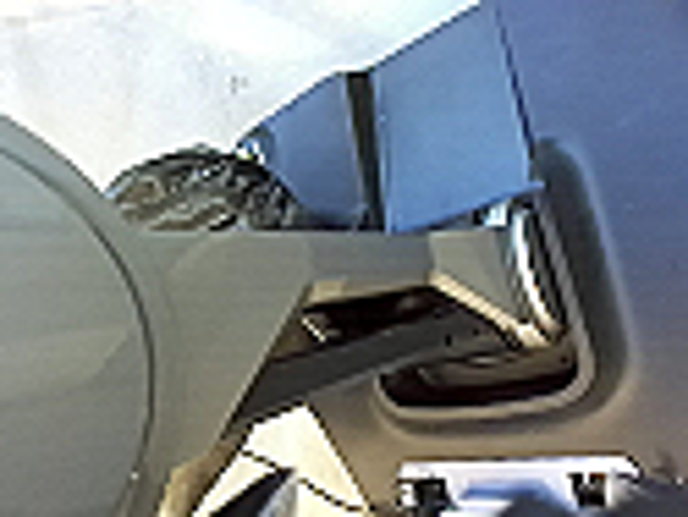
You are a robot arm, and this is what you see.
Question: So how far away from us is the surface at (294, 206) in this picture? Tell me briefly.
Answer: Roughly 51.0 centimeters from the viewpoint.

Question: So how far away from us is the surface at (255, 90) in this picture? Tell me briefly.
Answer: Roughly 106.2 centimeters from the viewpoint.

Question: So how far away from us is the surface at (118, 228) in this picture? Tell me briefly.
Answer: Roughly 14.8 centimeters from the viewpoint.

Question: So how far away from us is the surface at (8, 338) in this picture? Tell me briefly.
Answer: Roughly 12.0 centimeters from the viewpoint.

